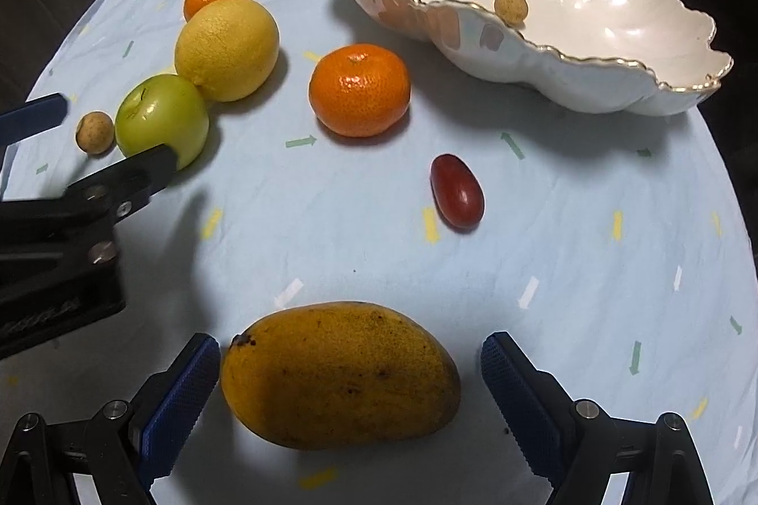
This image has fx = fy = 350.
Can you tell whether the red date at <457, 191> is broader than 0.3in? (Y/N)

Y

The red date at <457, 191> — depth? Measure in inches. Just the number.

5.2

